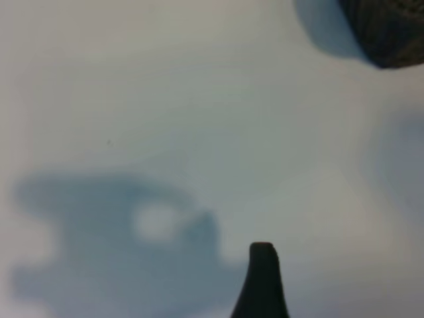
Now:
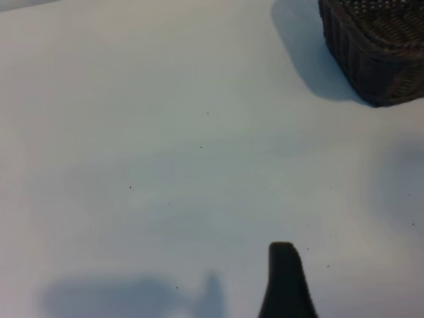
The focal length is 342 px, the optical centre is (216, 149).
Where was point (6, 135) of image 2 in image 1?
out of view
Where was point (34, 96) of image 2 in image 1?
out of view
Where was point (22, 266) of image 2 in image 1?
out of view
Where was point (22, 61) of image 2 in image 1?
out of view
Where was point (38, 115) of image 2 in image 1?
out of view
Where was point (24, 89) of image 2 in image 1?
out of view
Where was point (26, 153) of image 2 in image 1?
out of view
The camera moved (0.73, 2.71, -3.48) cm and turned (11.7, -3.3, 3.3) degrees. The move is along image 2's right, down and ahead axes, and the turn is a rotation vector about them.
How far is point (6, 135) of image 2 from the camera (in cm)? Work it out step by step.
Match in image 1: out of view, so can't triangulate
Depth ≈ 39.1 cm
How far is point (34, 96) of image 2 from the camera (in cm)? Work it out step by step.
Match in image 1: out of view, so can't triangulate
Depth ≈ 41.9 cm
